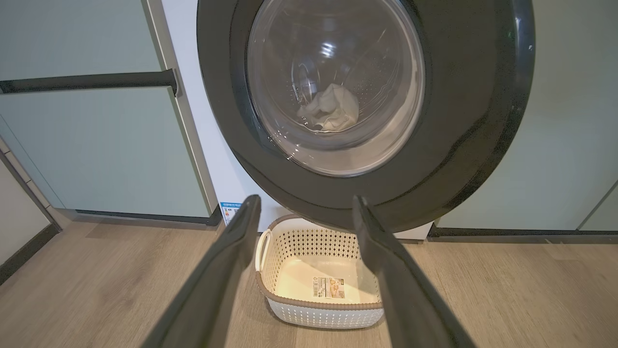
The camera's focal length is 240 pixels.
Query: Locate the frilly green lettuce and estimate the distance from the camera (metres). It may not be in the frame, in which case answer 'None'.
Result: None
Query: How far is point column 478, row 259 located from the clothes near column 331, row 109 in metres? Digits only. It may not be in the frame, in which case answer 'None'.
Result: 0.611
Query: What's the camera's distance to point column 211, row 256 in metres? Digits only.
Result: 0.073
